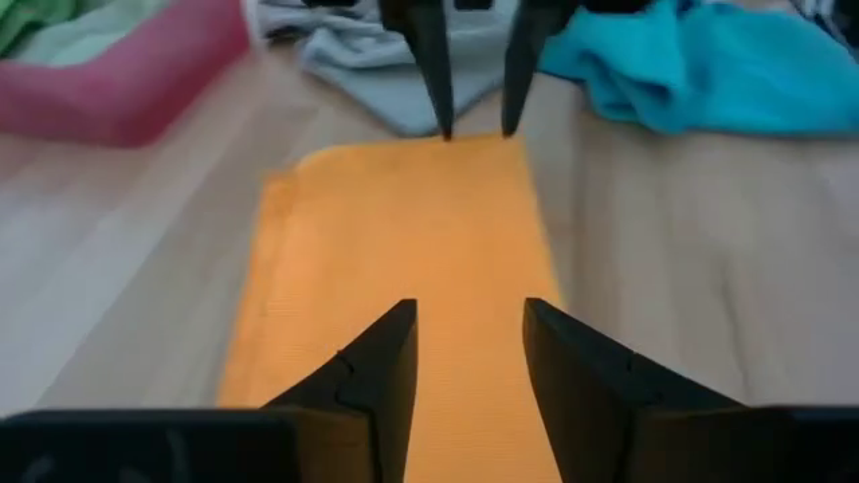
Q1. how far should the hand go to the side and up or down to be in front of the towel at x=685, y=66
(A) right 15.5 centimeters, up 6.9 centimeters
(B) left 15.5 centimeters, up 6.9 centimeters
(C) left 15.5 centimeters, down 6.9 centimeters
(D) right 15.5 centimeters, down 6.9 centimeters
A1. A

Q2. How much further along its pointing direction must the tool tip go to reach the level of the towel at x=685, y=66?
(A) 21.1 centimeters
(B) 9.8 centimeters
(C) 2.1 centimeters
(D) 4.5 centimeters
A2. A

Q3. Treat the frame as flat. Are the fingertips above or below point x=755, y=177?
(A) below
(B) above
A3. A

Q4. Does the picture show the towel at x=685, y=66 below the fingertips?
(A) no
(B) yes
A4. A

